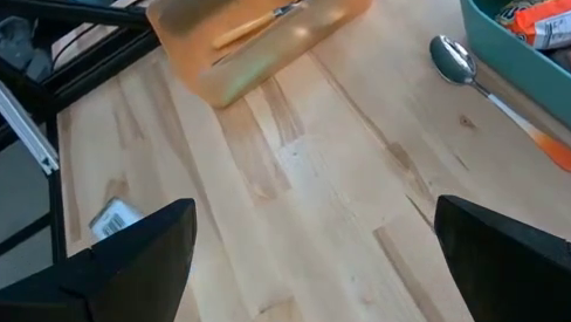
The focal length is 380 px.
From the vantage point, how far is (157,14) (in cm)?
49.1

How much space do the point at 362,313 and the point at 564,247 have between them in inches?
10.02

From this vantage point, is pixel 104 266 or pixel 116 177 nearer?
pixel 104 266

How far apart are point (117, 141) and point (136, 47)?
15.6 centimetres

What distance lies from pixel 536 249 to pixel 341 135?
0.317 meters

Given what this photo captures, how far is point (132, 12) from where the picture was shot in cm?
52.4

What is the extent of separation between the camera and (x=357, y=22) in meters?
0.451

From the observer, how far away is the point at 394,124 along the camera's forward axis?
37.2cm

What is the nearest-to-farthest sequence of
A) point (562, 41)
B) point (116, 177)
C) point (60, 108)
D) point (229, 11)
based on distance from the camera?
point (562, 41), point (116, 177), point (229, 11), point (60, 108)

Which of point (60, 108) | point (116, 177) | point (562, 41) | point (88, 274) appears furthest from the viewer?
point (60, 108)

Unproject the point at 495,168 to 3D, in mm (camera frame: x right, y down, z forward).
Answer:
(178, 6, 320)

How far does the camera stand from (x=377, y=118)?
38.2 centimetres

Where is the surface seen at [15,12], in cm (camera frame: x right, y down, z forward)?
(-33.2, -18.3, 46.4)

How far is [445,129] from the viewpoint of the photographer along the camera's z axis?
35.1 cm

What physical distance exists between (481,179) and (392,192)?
74mm

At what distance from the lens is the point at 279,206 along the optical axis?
0.379 metres

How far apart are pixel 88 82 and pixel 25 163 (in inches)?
5.92

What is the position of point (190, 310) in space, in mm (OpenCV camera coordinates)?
(-90, 142, 363)

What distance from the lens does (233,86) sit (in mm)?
449

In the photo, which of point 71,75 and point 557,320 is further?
point 71,75

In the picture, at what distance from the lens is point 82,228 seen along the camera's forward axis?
0.462 metres

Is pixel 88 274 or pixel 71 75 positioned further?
pixel 71 75
